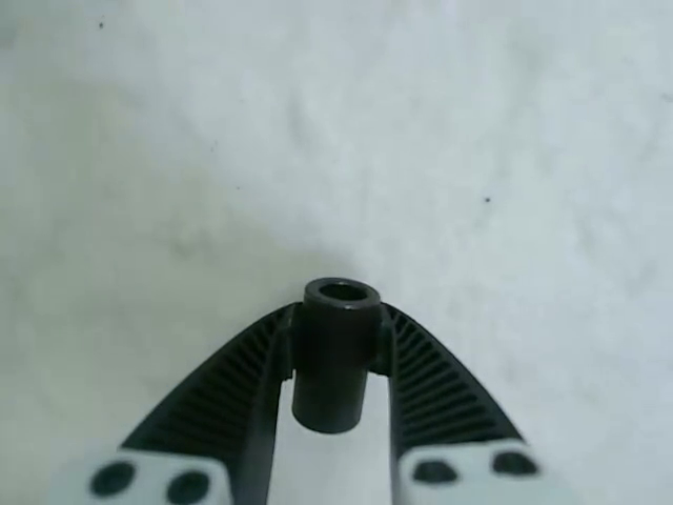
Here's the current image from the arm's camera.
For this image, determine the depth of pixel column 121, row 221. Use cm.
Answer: 12.8 centimeters.
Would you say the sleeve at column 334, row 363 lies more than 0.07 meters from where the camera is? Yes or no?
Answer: Yes.
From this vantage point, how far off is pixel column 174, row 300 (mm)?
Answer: 133 millimeters.
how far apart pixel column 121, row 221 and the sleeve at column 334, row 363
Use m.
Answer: 0.069 meters.
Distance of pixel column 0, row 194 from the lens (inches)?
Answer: 5.0 inches.
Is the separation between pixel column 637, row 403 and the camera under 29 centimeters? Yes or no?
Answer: Yes.
